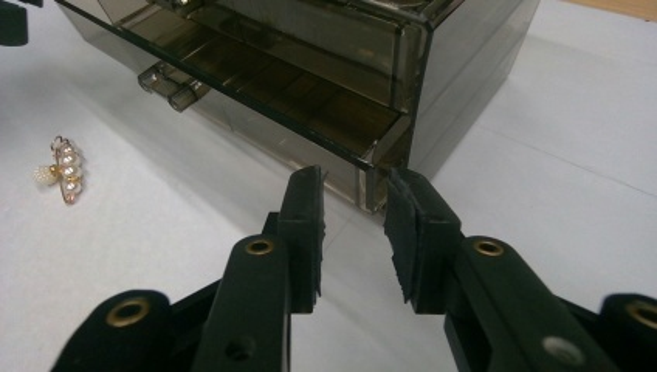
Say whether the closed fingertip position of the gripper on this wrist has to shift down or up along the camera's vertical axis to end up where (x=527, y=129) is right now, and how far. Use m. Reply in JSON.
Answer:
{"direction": "up", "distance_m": 0.039}

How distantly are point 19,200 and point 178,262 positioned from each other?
11.9 centimetres

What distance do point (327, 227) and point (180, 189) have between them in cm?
8.9

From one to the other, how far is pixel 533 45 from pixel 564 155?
9.9 centimetres

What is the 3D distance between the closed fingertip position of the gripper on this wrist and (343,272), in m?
0.054

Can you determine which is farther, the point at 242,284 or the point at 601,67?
the point at 601,67

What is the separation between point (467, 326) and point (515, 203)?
119mm

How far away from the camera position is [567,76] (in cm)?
21.3

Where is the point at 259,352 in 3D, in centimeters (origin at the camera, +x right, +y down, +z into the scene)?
(-0.9, 2.3, 4.6)

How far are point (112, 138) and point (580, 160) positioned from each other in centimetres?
28.1

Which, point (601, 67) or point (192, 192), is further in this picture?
point (601, 67)

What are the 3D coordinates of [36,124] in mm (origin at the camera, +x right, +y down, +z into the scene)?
(-207, -43, 238)

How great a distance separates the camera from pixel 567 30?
240mm

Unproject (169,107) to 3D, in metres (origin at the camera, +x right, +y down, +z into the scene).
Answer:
(-0.110, -0.054, 0.233)

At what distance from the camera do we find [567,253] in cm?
15.0

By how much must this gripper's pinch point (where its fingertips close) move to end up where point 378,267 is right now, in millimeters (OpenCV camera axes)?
(15, 31, 43)

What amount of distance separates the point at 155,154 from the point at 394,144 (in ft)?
0.545

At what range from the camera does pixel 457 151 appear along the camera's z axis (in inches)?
7.41

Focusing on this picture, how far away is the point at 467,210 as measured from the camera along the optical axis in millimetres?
167

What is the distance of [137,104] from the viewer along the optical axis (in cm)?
23.9

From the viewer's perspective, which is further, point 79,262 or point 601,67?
point 601,67

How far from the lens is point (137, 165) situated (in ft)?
0.677

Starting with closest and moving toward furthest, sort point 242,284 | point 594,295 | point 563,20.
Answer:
point 242,284 < point 594,295 < point 563,20

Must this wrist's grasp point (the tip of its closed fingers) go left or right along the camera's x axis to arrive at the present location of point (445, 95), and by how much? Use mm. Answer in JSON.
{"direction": "right", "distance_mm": 35}

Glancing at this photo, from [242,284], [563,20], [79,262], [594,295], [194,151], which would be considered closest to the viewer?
[242,284]

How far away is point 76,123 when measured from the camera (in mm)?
234

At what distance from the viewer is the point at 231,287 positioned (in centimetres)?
6.0
